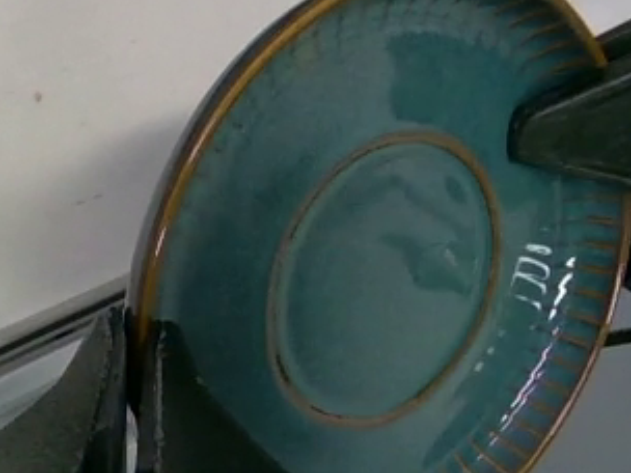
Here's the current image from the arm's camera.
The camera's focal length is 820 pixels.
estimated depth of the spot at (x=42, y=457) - 0.080 m.
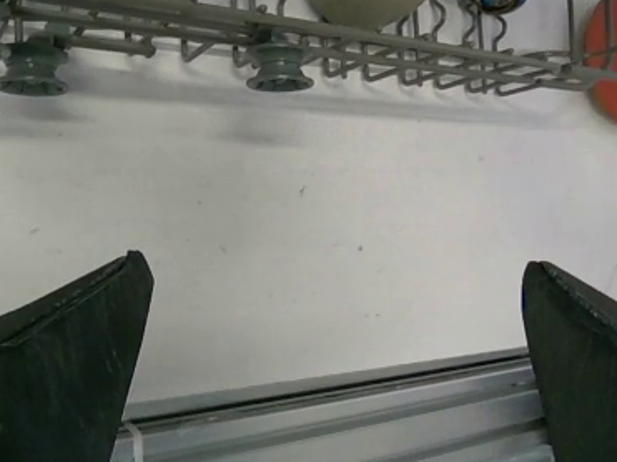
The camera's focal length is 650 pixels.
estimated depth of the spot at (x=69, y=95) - 0.320 m.
